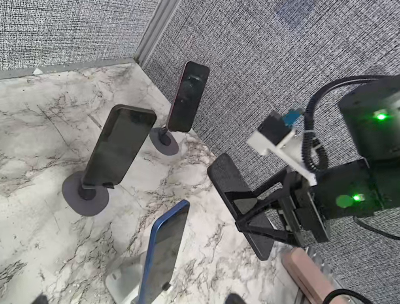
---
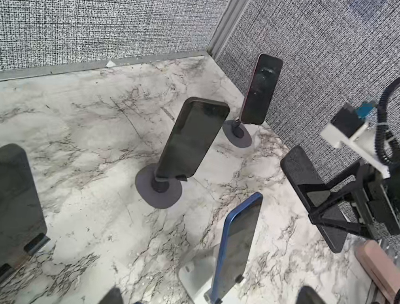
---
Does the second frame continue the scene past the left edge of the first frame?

yes

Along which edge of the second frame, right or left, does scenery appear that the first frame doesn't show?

left

